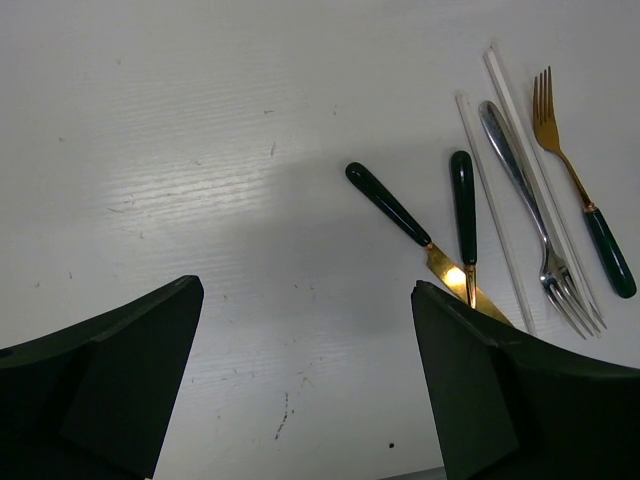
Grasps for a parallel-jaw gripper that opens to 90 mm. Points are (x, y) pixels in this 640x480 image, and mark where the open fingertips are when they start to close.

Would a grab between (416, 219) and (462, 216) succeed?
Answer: No

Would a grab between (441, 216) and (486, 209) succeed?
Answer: Yes

